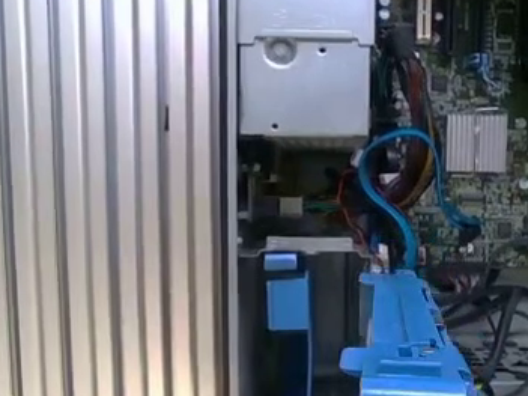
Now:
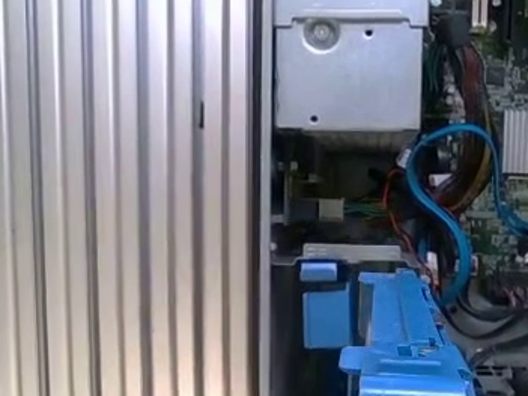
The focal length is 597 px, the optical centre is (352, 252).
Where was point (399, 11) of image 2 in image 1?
[349, 32]
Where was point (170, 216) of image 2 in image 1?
[138, 213]
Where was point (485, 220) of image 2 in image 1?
[432, 215]
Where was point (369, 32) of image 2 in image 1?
[322, 50]
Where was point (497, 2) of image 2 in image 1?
[439, 16]
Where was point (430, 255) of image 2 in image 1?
[382, 246]
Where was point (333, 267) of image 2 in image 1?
[293, 257]
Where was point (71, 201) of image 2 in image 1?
[41, 199]
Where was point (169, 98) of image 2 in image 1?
[135, 102]
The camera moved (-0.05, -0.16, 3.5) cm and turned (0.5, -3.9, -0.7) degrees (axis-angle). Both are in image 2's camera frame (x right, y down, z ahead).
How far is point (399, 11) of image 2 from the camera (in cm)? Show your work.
In image 1: (349, 32)
Lens distortion: small
Corrected for the turn = (349, 32) rotated by (-0.5, 3.9, 0.7) degrees = (392, 38)
Shift in y = 38 - 11 = 27 px
Pixels from centre = 38 - 252 = -214 px
Depth = (focal length * move down - pixels from centre * move ahead) / shift = (597 * (-0.16) - (-214) * 3.5) / 27 = (-95.52 - (-749)) / 27 = 653.48 / 27 = 24.2 cm
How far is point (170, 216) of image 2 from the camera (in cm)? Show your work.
In image 1: (138, 213)
Lens distortion: small
Corrected for the turn = (138, 213) rotated by (-0.5, 3.9, 0.7) degrees = (183, 217)
Shift in x = 183 - 170 = 13 px
Pixels from centre = 183 - 352 = -169 px
Depth = (focal length * move right - pixels from centre * move ahead) / shift = (597 * (-0.05) - (-169) * 3.5) / 13 = (-29.85 - (-591.5)) / 13 = 561.65 / 13 = 43.2 cm
